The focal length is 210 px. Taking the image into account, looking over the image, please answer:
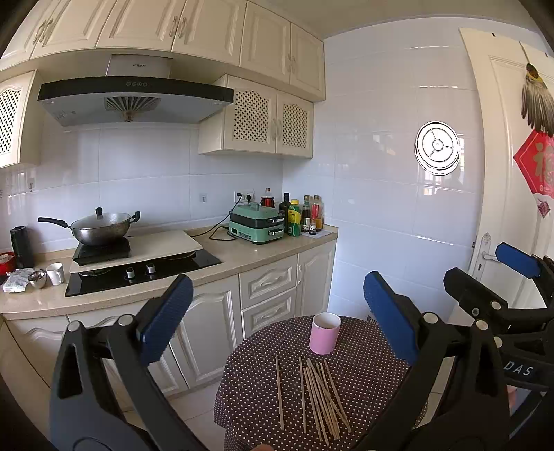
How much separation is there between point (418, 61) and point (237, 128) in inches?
47.46

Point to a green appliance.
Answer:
[256, 224]

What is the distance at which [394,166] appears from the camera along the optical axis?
1.120 meters

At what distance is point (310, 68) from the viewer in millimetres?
1233

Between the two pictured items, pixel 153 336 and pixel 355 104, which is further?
pixel 355 104

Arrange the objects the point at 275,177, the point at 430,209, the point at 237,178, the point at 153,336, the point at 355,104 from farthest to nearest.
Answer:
the point at 275,177, the point at 237,178, the point at 355,104, the point at 430,209, the point at 153,336

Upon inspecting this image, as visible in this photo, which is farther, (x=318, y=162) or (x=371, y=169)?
(x=318, y=162)

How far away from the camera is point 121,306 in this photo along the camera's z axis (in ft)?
1.891

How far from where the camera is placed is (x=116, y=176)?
948 mm

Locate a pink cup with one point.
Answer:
(324,333)

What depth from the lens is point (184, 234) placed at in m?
1.083

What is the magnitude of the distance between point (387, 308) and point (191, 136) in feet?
4.594

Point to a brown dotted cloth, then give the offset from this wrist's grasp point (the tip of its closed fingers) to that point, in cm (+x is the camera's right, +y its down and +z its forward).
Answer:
[363, 382], offset (22.2, 39.9, 26.3)

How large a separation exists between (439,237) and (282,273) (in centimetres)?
93.0

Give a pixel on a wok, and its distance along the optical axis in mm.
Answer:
(100, 227), 648 mm

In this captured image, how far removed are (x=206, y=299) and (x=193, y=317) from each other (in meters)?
0.104

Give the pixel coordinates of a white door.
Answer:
(502, 173)

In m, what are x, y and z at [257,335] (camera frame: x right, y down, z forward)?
(-0.067, 0.386, 0.604)

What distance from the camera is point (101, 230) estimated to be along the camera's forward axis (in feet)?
2.151

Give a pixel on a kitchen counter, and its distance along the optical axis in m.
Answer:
(242, 260), 0.998 m

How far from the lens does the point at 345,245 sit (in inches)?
56.47

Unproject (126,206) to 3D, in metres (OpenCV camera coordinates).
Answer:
(-0.878, -0.046, 1.011)

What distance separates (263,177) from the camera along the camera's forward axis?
65.82 inches
